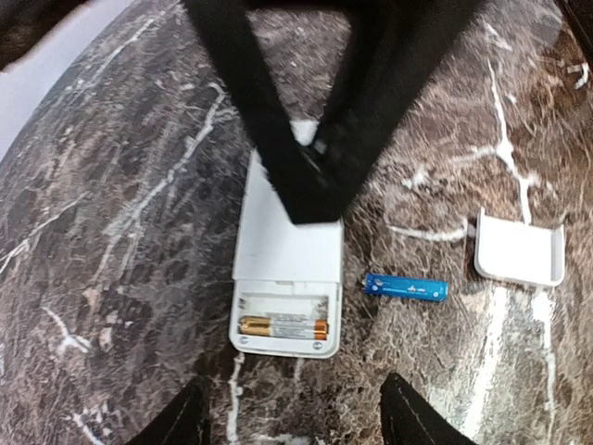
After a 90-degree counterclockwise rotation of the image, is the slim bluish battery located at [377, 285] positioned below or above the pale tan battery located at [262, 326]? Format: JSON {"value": "above"}
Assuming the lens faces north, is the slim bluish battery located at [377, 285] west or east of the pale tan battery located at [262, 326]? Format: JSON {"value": "east"}
